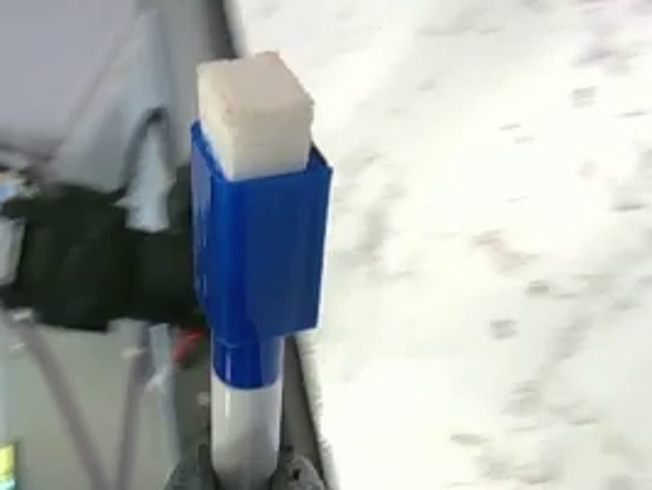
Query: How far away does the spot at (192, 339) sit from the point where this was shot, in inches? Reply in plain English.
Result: In camera coordinates, the spot at (192, 339) has a depth of 25.3 in.
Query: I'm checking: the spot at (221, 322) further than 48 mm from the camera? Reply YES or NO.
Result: YES.
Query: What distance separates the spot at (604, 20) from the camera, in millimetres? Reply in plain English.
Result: In this image, the depth of the spot at (604, 20) is roughly 423 mm.
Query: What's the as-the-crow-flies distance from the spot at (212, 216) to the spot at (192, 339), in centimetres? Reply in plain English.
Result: The distance from the spot at (212, 216) to the spot at (192, 339) is 54.8 cm.
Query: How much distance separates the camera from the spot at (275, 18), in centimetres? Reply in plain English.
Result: From the viewpoint of this photo, the spot at (275, 18) is 65.2 cm away.
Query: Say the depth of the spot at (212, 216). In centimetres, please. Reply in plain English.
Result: The distance between the lens and the spot at (212, 216) is 10.4 cm.
